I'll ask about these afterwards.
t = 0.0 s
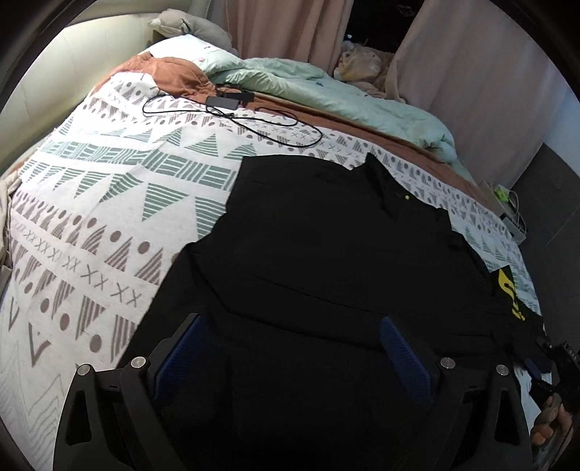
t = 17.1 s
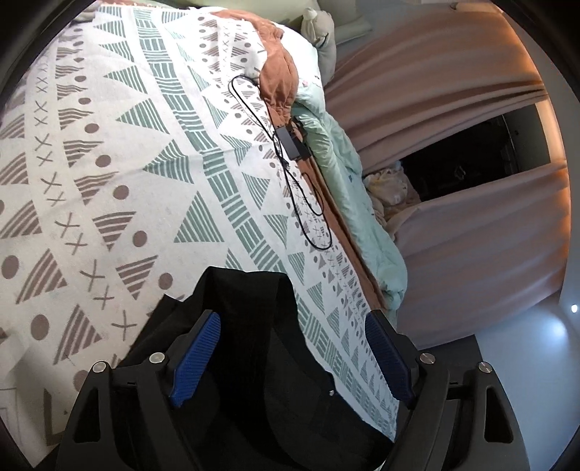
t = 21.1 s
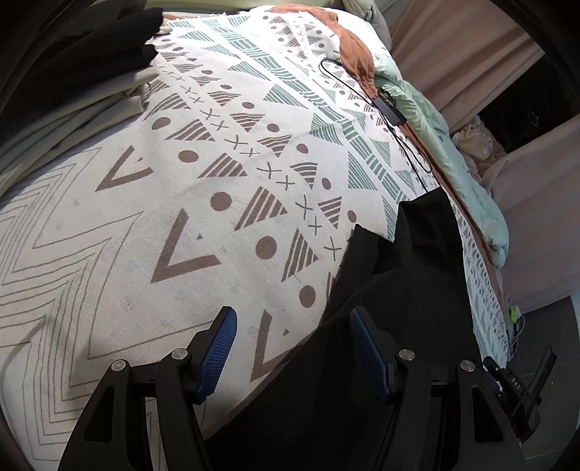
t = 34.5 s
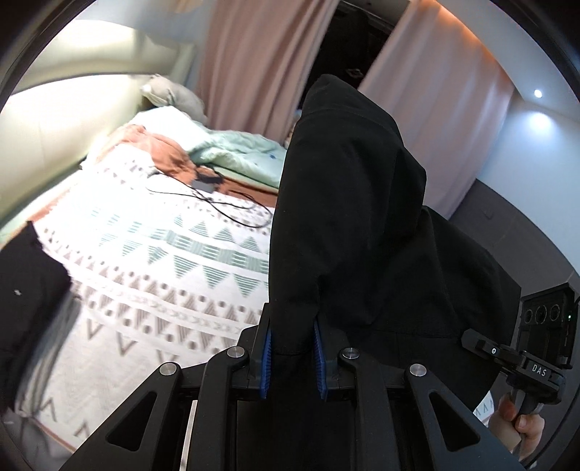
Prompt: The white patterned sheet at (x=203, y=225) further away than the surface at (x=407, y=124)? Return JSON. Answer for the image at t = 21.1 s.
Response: {"estimate": false}

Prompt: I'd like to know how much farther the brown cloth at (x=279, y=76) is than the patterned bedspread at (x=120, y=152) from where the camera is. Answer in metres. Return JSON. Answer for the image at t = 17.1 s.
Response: {"estimate_m": 0.334}

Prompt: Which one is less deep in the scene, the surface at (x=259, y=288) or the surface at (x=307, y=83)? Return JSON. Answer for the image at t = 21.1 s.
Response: {"estimate": "surface at (x=259, y=288)"}

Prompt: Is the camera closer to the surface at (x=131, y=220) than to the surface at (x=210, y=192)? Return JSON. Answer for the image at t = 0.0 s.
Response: {"estimate": true}

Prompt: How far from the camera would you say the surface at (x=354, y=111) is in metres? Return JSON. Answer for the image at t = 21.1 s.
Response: {"estimate_m": 0.355}

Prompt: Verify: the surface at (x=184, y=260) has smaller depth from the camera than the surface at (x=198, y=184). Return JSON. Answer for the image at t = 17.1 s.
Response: {"estimate": true}

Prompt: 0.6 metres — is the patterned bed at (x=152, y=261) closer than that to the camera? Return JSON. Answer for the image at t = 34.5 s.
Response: {"estimate": true}

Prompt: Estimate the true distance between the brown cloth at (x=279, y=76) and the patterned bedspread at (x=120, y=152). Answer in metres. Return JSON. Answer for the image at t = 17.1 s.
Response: {"estimate_m": 0.531}

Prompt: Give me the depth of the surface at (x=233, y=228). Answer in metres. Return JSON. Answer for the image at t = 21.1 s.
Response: {"estimate_m": 0.138}

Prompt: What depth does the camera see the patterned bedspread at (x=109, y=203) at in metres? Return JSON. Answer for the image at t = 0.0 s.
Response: {"estimate_m": 0.211}

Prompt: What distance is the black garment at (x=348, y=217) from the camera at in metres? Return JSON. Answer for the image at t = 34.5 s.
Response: {"estimate_m": 0.119}

